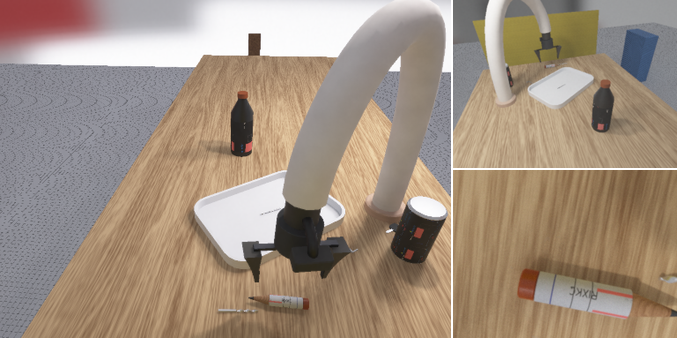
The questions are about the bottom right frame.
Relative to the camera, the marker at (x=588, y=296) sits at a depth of 14 cm.
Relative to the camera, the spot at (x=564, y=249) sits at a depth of 16 cm.
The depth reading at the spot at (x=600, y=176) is 15 cm.
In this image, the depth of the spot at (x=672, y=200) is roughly 15 cm.
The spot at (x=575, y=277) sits 16 cm from the camera.
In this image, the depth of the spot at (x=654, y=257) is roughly 16 cm.
